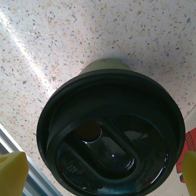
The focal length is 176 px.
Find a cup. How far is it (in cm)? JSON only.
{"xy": [110, 133], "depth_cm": 9.1}
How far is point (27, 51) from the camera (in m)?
0.19
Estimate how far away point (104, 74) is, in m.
0.09
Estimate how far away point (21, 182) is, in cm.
8.7
